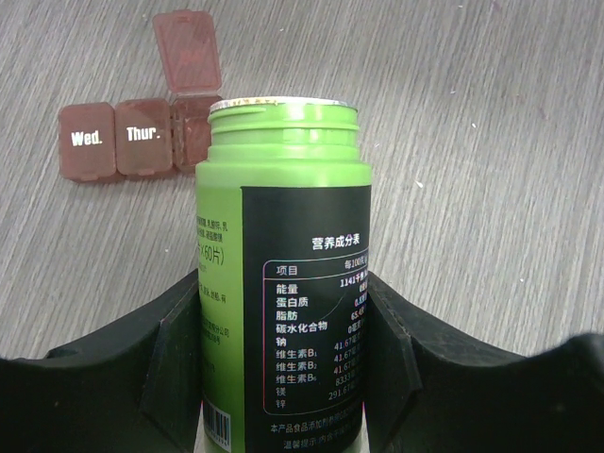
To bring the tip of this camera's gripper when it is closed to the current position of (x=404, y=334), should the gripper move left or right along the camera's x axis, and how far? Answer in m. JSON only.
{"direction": "right", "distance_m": 0.029}

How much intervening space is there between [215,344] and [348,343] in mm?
35

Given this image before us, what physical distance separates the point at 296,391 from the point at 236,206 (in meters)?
0.048

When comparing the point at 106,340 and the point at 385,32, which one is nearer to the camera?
the point at 106,340

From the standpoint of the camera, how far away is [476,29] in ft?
0.820

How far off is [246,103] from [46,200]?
0.179 m

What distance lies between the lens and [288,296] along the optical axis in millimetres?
96

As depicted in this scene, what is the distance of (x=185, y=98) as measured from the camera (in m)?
0.211

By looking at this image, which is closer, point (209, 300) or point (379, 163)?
point (209, 300)

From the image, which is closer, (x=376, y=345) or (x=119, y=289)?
(x=376, y=345)

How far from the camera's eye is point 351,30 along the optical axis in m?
0.245

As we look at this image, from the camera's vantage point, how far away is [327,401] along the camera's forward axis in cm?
10.5

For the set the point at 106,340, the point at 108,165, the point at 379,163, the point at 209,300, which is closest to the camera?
the point at 106,340

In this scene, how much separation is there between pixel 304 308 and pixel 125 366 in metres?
0.042

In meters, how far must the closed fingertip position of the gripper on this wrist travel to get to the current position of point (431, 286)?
0.111

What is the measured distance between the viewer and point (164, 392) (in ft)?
0.289

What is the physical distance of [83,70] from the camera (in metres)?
0.232

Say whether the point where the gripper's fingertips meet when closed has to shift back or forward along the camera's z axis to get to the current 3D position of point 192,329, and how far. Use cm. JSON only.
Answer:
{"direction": "back", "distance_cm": 3.6}

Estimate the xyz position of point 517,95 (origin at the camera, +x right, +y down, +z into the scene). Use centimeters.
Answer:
(12.8, -7.8, 24.5)

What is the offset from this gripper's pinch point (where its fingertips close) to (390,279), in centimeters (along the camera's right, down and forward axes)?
(5.6, 1.1, 7.6)

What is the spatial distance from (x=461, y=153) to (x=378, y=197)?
56 millimetres

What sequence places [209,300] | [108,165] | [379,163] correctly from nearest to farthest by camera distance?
[209,300]
[108,165]
[379,163]

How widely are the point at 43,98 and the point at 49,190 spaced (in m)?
0.054

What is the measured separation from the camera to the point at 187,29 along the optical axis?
0.621 feet

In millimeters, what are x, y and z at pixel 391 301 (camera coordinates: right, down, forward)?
(23, 20, 108)

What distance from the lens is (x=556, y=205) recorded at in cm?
23.7

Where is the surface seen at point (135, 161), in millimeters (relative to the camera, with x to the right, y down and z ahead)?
(-85, -33, 205)
